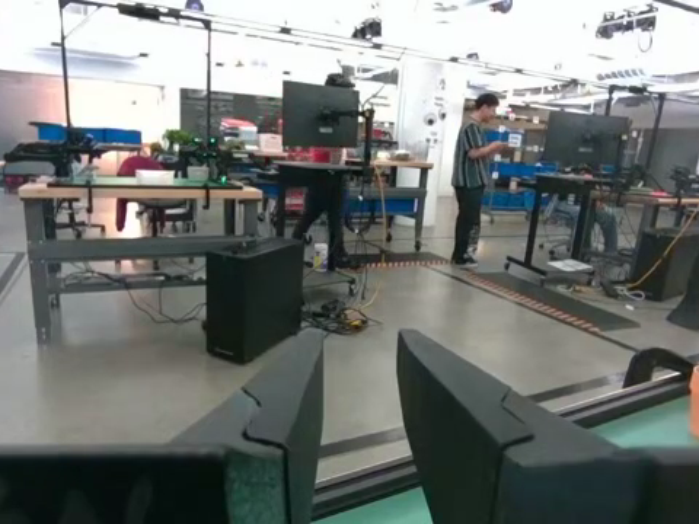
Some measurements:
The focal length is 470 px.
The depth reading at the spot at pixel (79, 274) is 280 centimeters.
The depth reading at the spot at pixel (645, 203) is 381 centimeters.
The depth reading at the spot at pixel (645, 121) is 525 centimeters.
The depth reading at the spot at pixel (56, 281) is 258 centimeters.
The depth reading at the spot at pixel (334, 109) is 261 centimeters.
